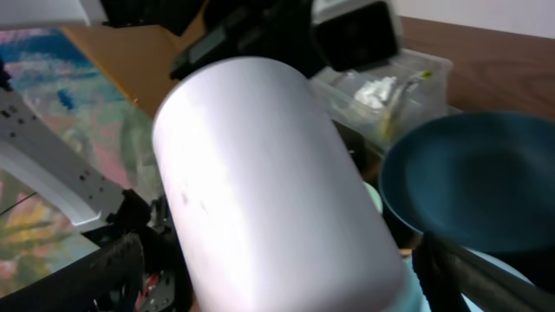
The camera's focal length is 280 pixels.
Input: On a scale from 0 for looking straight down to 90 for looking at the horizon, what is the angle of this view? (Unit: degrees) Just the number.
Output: 55
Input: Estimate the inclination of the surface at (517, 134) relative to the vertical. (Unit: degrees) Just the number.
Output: 31
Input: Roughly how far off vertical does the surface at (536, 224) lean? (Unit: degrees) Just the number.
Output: 77
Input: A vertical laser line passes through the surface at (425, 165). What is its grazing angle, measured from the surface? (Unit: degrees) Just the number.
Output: 58
